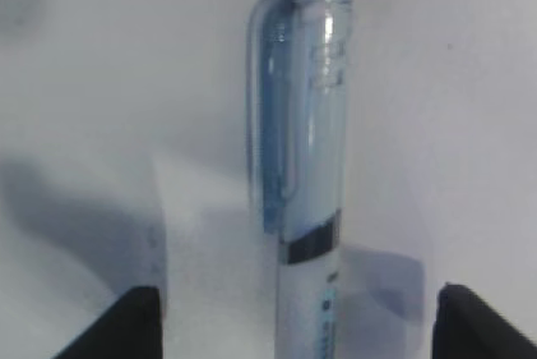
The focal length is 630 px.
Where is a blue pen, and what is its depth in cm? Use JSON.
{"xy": [300, 23], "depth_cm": 10.6}
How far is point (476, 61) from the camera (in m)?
0.116
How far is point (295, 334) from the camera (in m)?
0.118
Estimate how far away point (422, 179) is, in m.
0.121
